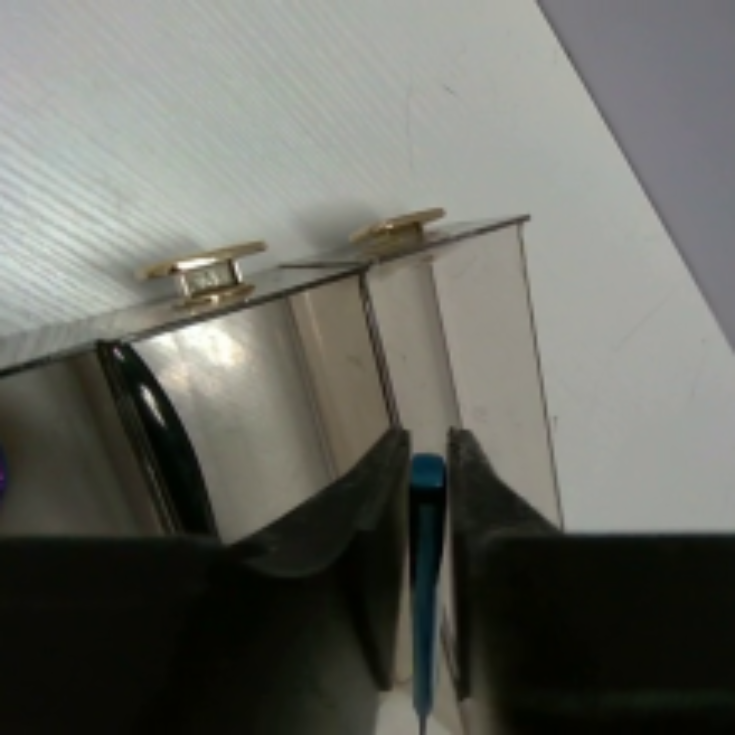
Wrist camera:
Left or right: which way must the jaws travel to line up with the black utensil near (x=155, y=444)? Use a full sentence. The lateral correction needed for the black utensil near (x=155, y=444) is to the left.
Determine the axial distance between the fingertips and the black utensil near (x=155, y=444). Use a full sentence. To be level with the black utensil near (x=155, y=444), the gripper must still advance 3.0 centimeters.
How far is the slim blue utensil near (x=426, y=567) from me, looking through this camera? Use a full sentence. The distance between the lens and the slim blue utensil near (x=426, y=567) is 13.8 centimeters.
